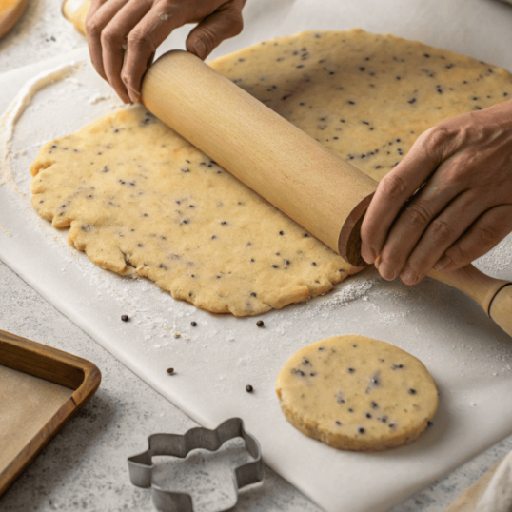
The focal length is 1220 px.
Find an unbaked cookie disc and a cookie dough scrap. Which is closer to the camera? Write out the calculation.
Unbaked cookie disc: pixel (357, 393), depth ≈ 70.0 cm
Cookie dough scrap: pixel (219, 213), depth ≈ 82.7 cm
Comparison: 70.0 < 82.7
Closer to the camera: unbaked cookie disc
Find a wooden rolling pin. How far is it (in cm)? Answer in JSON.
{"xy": [307, 196], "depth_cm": 77.7}
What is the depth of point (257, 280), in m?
0.776
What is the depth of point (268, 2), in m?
1.038
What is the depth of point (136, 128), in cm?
90.2
